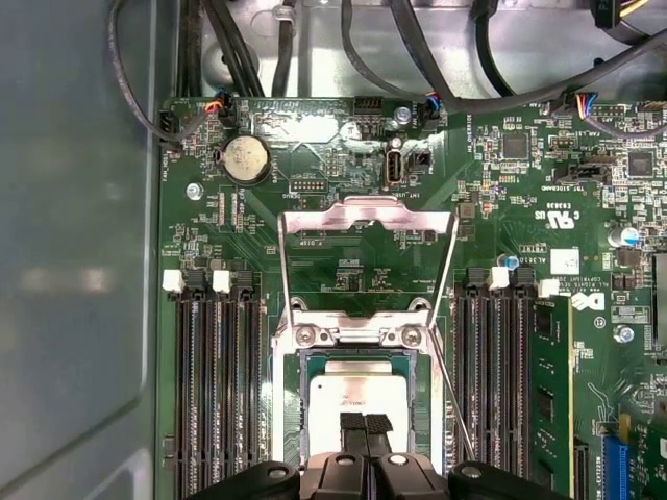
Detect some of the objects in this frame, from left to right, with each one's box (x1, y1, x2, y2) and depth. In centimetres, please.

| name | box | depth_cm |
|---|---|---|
| black cable | [107, 0, 206, 142] | 14.9 |
| green motherboard | [156, 97, 667, 500] | 18.7 |
| black RAM slot | [175, 300, 190, 500] | 18.2 |
| black cable | [175, 0, 190, 96] | 20.3 |
| black cable | [187, 0, 202, 97] | 20.4 |
| black RAM slot | [199, 300, 218, 489] | 18.2 |
| black cable | [201, 0, 253, 96] | 20.0 |
| black cable | [213, 0, 265, 97] | 19.9 |
| black RAM slot | [220, 301, 238, 478] | 18.3 |
| black RAM slot | [240, 300, 262, 467] | 18.3 |
| black cable | [271, 0, 295, 97] | 20.2 |
| metal CPU socket bracket | [272, 196, 458, 471] | 18.0 |
| black cable | [390, 0, 667, 114] | 13.0 |
| black RAM slot | [453, 289, 468, 463] | 18.3 |
| black cable | [474, 14, 515, 97] | 19.4 |
| black RAM slot | [487, 290, 513, 469] | 18.1 |
| black RAM slot | [509, 288, 535, 478] | 18.1 |
| black cable | [584, 117, 667, 140] | 17.2 |
| blue connector slot | [603, 436, 628, 500] | 17.7 |

